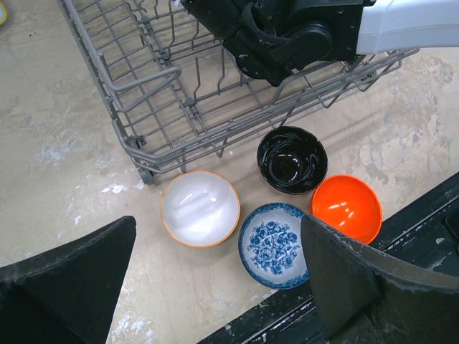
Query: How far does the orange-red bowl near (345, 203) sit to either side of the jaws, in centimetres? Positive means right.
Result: +19.2
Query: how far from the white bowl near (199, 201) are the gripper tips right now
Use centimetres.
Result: 29.0
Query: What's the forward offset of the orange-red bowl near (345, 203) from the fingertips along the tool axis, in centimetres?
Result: 18.7
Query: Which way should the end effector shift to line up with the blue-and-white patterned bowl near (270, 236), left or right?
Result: right
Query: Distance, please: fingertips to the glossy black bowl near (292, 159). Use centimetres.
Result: 34.8
